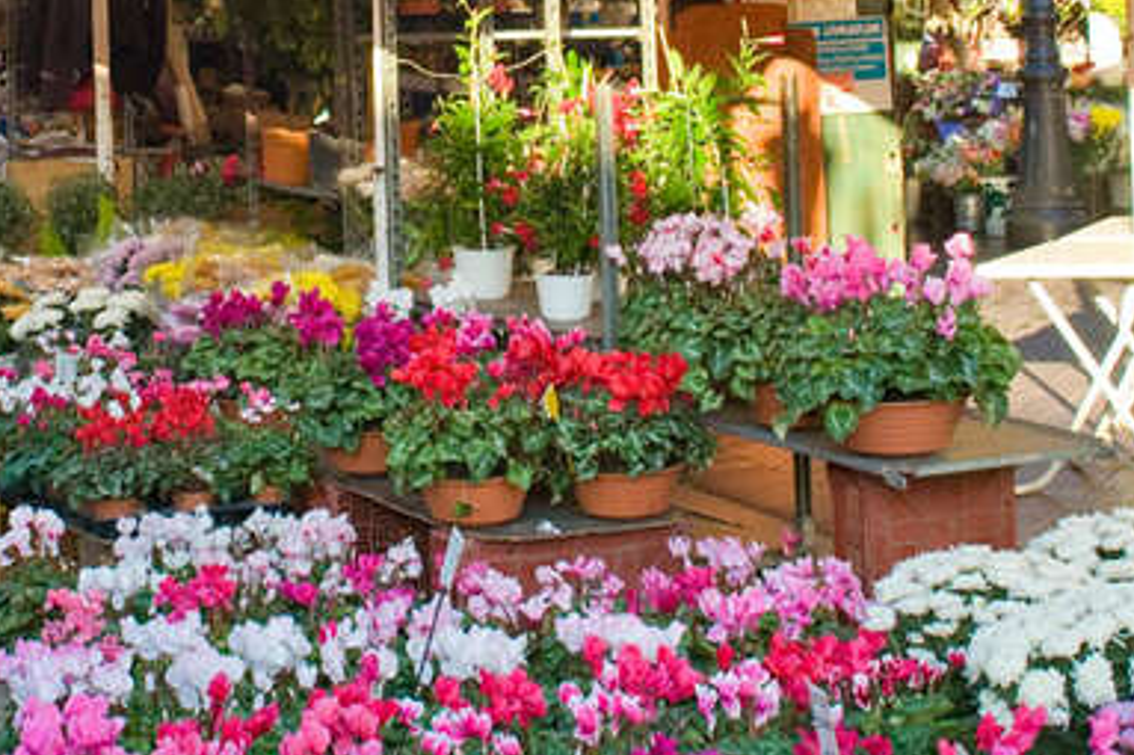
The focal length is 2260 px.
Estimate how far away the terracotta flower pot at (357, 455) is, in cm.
573.8
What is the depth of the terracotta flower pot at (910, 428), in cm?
524.6
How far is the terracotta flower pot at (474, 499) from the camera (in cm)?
512.9
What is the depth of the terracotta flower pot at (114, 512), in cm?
569.5
